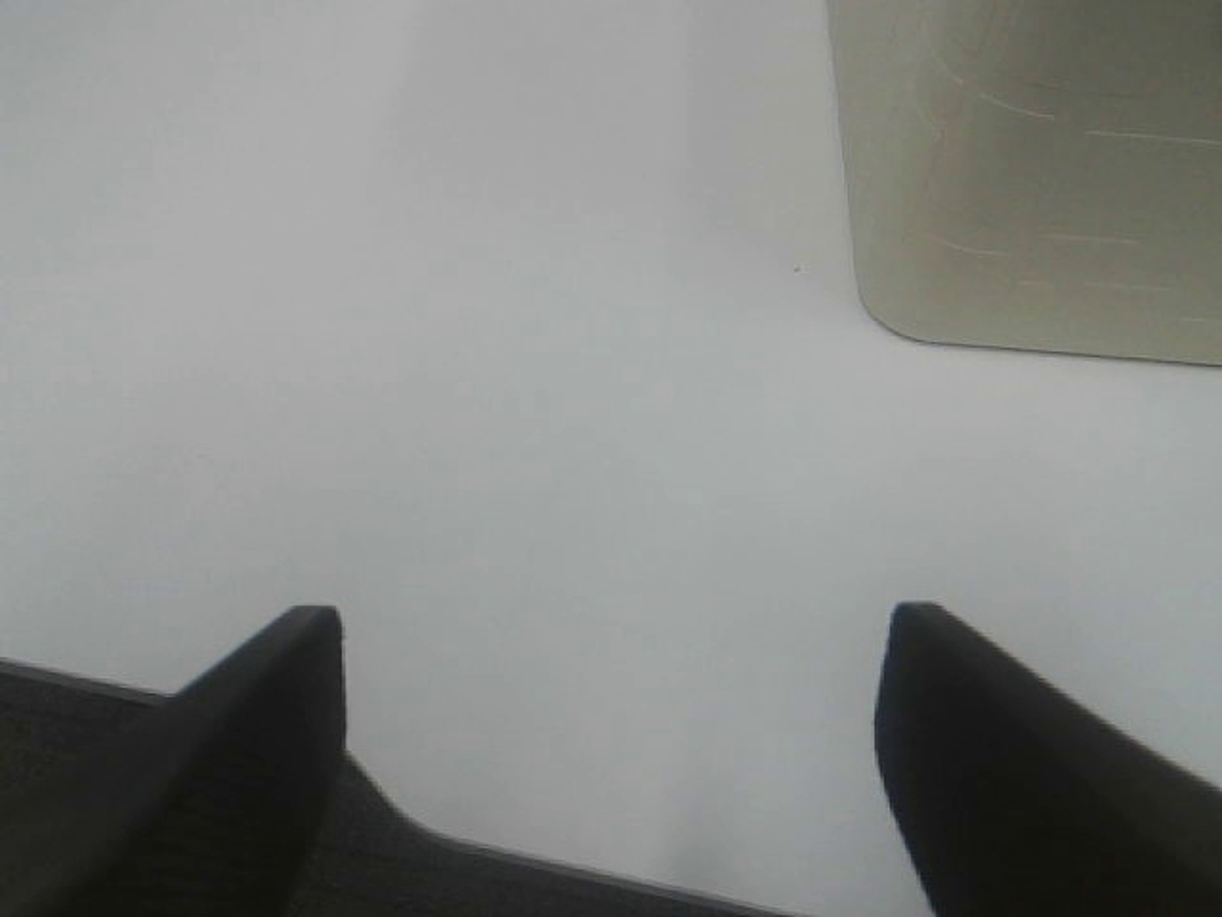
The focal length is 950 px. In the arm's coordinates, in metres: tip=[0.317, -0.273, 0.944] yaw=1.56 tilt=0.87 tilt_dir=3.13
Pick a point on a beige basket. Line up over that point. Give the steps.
Beige basket: at (1032, 174)
Going straight down, the gripper lands at: (597, 847)
Error right in the image: about 0.148 m
Error up in the image: about 0.202 m
Image right, in the arm's axes = (cos(yaw), sin(yaw)) = (cos(1.56), sin(1.56)) = (0.011, 1.000)
Image up, in the arm's axes = (-sin(yaw), cos(yaw)) = (-1.000, 0.011)
Move = error right * image right + error up * image up = 0.148 * (0.011, 1.000) + 0.202 * (-1.000, 0.011) = (-0.200, 0.150) m
Goal = tip + move = (0.317, -0.273) + (-0.200, 0.150) = (0.117, -0.123) m
Distance to move = sqrt((-0.200)^2 + 0.150^2) = 0.250 m
Lined up before moving (within 0.02 m)? 0.250 >= 0.02, so no
